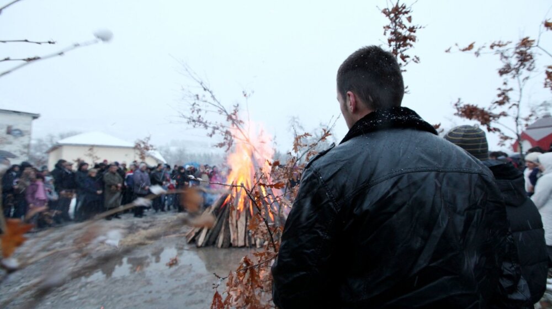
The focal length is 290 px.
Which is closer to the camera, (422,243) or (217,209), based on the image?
(422,243)

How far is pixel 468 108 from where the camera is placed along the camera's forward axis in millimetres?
7121

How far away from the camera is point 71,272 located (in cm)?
110

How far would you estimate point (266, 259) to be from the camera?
292 centimetres

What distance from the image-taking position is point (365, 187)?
4.26 ft

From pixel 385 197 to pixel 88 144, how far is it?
43022 mm

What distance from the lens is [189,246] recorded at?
309 inches

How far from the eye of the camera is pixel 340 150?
1.42m

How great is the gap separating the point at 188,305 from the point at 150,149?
2471 centimetres

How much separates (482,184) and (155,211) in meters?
14.1

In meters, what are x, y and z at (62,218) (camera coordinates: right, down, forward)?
(-7.95, 2.40, 10.70)

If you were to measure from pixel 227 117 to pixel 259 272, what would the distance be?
5162 mm

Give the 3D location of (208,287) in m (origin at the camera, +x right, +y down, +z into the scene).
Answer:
(-1.22, 2.41, 5.19)

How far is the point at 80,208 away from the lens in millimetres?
11117

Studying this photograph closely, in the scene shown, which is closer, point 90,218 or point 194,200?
point 90,218

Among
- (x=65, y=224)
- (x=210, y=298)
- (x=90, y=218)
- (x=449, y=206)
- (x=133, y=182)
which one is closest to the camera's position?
(x=90, y=218)

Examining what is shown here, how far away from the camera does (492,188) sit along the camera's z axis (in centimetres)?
146

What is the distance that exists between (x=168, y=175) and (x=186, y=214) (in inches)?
531

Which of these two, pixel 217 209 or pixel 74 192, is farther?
pixel 74 192

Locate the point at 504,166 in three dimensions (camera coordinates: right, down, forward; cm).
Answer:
(205, 11, 257)

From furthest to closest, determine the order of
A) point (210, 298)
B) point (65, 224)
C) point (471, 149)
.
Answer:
point (65, 224), point (210, 298), point (471, 149)

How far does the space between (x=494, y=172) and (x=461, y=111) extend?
216 inches

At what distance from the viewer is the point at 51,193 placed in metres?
10.6
